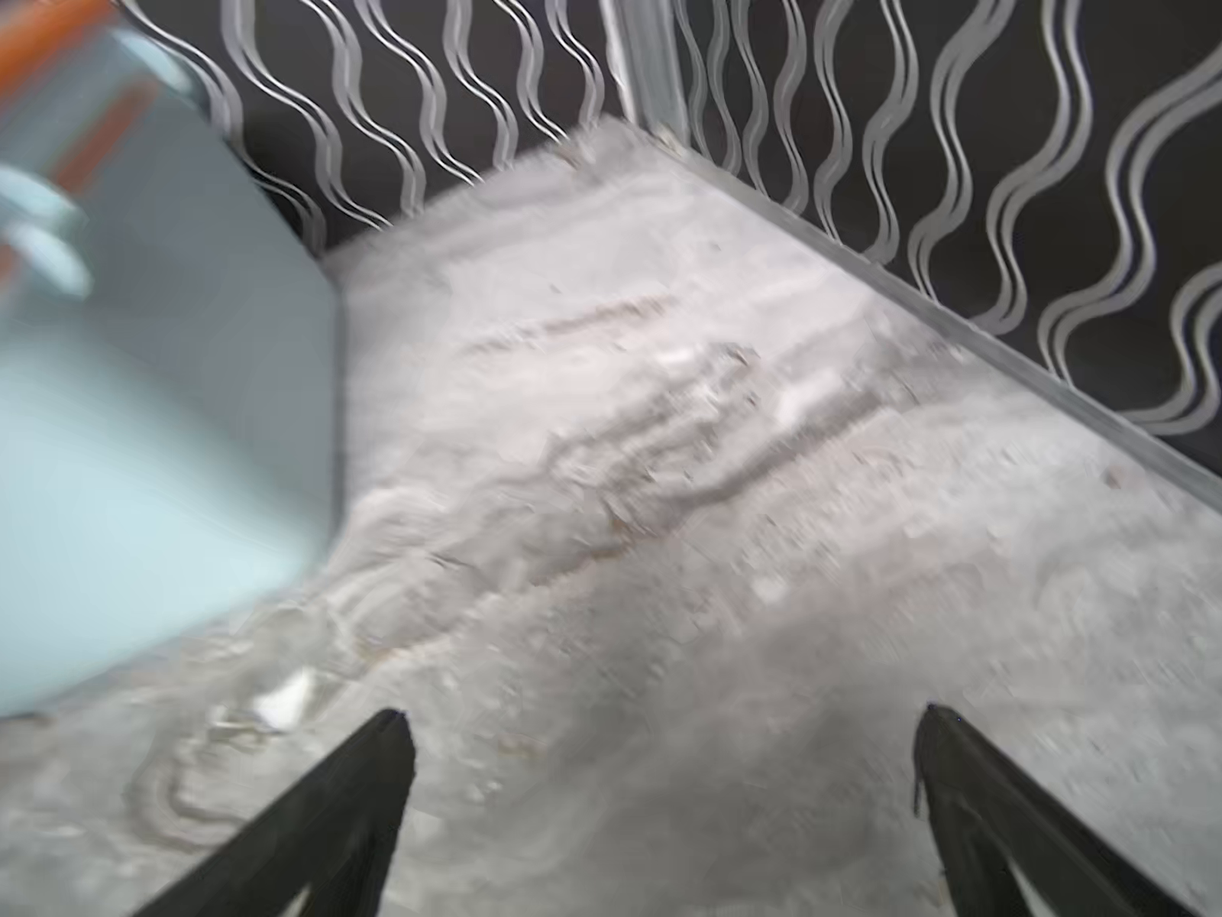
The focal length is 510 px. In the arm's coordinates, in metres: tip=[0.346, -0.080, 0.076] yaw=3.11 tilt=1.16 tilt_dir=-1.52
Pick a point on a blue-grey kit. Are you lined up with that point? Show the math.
Blue-grey kit: at (120, 438)
Where the gripper would land, going straight down: (715, 797)
Error right in the image ≈ -0.161 m
Error up in the image ≈ 0.073 m
Image right, in the arm's axes = (cos(yaw), sin(yaw)) = (cos(3.11), sin(3.11)) = (-1.000, 0.032)
Image up, in the arm's axes = (-sin(yaw), cos(yaw)) = (-0.032, -1.000)
Move = error right * image right + error up * image up = -0.161 * (-1.000, 0.032) + 0.073 * (-0.032, -1.000) = (0.159, -0.078) m
New position = tip + move = (0.346, -0.080) + (0.159, -0.078) = (0.505, -0.158) m
Length of the move = sqrt(0.159^2 + (-0.078)^2) = 0.177 m
Lined up (within 0.02 m)? 0.177 >= 0.02, so no
